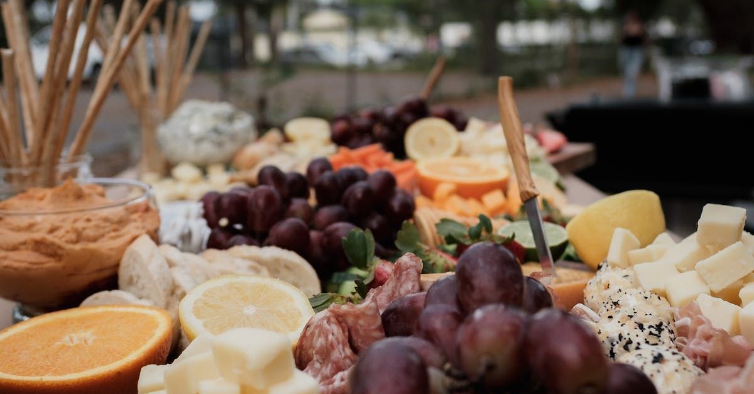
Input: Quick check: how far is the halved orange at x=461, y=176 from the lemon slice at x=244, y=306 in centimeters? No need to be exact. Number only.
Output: 33
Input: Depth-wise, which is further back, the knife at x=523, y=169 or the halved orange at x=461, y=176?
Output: halved orange
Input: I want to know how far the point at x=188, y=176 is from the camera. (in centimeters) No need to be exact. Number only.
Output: 85
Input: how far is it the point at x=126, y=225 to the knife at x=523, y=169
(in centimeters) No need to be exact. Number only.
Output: 24
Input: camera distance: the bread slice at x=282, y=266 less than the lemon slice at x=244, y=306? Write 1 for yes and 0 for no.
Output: 0
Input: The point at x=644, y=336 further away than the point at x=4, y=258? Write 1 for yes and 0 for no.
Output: 0
